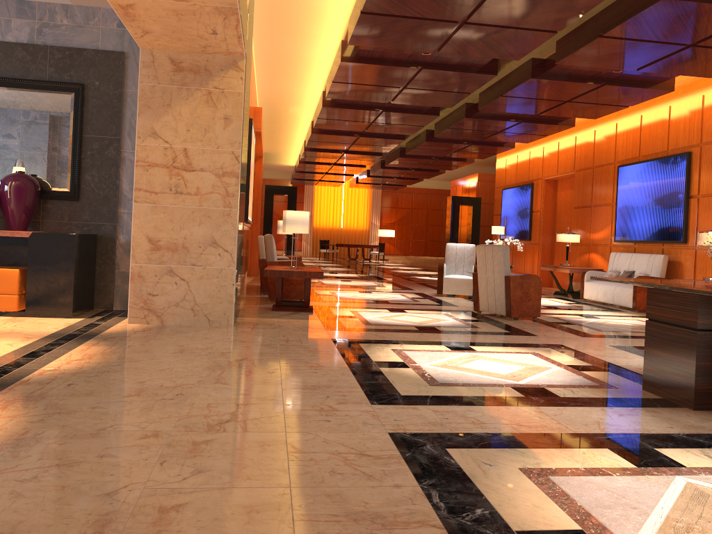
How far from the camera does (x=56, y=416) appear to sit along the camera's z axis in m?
3.04

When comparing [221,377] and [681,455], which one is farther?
[221,377]

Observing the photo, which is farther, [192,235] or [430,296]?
[430,296]

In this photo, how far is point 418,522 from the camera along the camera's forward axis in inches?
81.7

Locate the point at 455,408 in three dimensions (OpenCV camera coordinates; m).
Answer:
(0.57, 0.95, 3.54)

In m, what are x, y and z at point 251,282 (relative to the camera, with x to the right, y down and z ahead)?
(-2.07, 0.80, 12.18)

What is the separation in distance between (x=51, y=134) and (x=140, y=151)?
1585 millimetres

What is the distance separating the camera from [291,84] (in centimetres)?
1310

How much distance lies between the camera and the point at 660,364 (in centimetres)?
408

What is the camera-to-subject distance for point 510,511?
2.20 meters

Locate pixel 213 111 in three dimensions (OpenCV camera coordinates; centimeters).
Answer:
(-144, -132, 621)

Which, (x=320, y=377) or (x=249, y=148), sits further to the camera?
(x=249, y=148)

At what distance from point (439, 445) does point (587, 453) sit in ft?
2.25

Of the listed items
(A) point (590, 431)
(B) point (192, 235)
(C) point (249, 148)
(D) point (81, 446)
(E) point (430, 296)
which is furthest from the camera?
(E) point (430, 296)

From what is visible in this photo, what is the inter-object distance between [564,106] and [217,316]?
681 cm

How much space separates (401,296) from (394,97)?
3.36m

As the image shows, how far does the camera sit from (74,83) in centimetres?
698

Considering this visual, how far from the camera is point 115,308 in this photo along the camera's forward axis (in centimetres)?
713

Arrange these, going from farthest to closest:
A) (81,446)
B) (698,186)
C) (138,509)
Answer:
(698,186)
(81,446)
(138,509)

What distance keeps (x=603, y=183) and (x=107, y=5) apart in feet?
31.2

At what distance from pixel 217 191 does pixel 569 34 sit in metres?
4.61

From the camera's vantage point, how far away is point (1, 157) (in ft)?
22.6

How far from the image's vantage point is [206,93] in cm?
620
